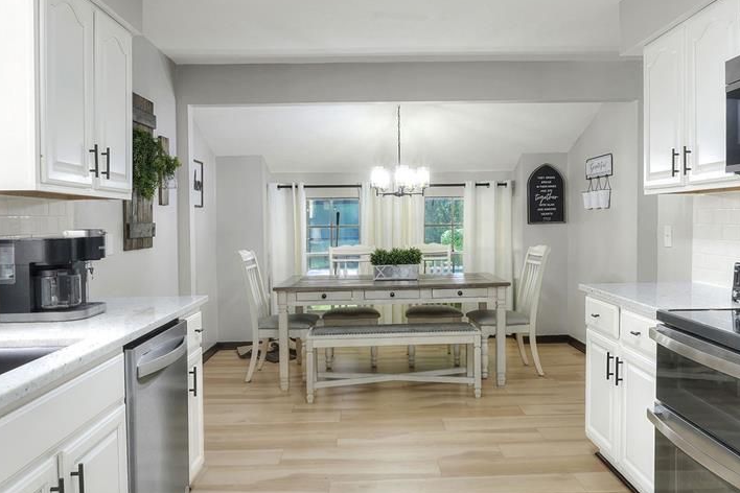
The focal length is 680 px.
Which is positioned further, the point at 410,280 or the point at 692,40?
the point at 410,280

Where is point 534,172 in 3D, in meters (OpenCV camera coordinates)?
(1.66, -0.74, 6.76)

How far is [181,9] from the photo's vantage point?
12.3ft

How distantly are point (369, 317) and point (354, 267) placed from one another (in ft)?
4.94

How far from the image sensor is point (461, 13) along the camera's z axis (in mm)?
3740

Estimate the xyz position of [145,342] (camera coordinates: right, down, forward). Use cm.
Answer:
(-75, 32, 231)

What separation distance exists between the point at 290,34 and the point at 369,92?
36.4 inches

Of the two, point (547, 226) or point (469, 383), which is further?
point (547, 226)

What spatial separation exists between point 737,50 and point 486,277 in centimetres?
326

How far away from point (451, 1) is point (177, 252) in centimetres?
263

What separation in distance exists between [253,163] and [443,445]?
3929 mm

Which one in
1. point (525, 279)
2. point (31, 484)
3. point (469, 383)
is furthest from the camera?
point (525, 279)

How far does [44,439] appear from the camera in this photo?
1.63 m

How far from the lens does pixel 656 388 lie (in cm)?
240

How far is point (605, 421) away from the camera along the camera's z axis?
3.15m

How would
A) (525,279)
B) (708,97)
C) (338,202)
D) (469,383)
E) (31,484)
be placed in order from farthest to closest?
(338,202)
(525,279)
(469,383)
(708,97)
(31,484)

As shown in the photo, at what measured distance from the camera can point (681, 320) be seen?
2181 millimetres

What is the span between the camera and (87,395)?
6.15 feet

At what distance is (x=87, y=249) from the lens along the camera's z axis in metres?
2.56

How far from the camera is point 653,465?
2554 mm

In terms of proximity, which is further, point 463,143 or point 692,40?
point 463,143

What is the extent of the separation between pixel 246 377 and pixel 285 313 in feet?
2.19

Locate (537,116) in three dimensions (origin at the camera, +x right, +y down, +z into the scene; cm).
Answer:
(152, -117, 609)
